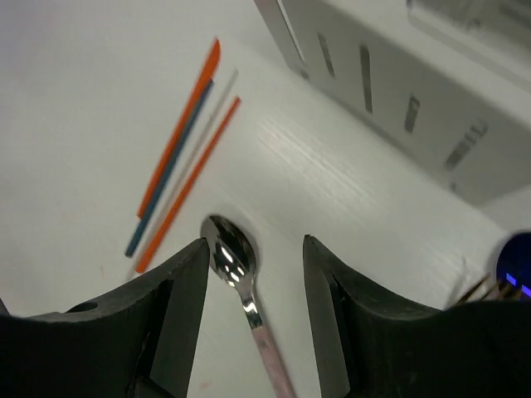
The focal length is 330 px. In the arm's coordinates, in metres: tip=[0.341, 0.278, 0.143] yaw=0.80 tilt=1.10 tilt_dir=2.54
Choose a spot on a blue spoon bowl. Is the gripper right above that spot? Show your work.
Blue spoon bowl: at (518, 264)
Spot straight below the gripper: (310, 252)
Offset right in the picture ≈ 0.133 m
Offset up in the picture ≈ -0.013 m
Picture right, in the arm's axes = (cos(yaw), sin(yaw)) = (cos(0.80), sin(0.80)) = (0.697, 0.717)
Picture up, in the arm's axes = (-sin(yaw), cos(yaw)) = (-0.717, 0.697)
Move = offset right · picture right + offset up · picture up = 0.133 · (0.697, 0.717) + (-0.013) · (-0.717, 0.697) = (0.102, 0.086) m
Target = tip + move = (0.341, 0.278) + (0.102, 0.086) = (0.443, 0.364) m
Distance to move = √(0.102² + 0.086²) = 0.133 m
Lined up (within 0.02 m)? 0.133 ≥ 0.02, so no
